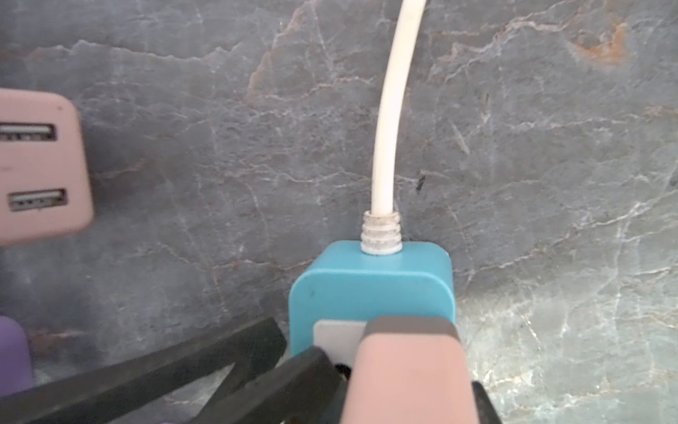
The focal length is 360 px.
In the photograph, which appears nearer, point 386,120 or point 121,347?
point 386,120

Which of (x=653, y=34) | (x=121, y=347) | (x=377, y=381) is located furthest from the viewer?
(x=121, y=347)

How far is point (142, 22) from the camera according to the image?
0.455 feet

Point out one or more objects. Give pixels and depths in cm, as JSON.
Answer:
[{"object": "loose pink adapter", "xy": [1, 163], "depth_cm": 11.6}]

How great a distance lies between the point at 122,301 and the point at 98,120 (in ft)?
0.212

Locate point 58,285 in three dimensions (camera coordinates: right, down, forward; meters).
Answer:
(-0.105, 0.026, 0.162)

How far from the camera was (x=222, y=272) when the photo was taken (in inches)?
5.79

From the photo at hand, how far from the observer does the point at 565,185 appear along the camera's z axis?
0.115 metres

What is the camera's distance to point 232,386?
12.4 centimetres

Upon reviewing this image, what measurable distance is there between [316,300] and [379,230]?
0.090ft

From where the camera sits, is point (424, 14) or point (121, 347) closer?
point (424, 14)

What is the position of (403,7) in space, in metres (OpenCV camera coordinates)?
(0.021, -0.062, 0.112)

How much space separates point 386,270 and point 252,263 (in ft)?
0.206

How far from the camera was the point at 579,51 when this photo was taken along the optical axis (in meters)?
0.107

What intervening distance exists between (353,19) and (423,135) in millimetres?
44

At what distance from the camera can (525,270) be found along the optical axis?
12.2 cm

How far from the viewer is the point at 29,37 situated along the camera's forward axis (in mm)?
148

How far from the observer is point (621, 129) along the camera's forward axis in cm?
10.8
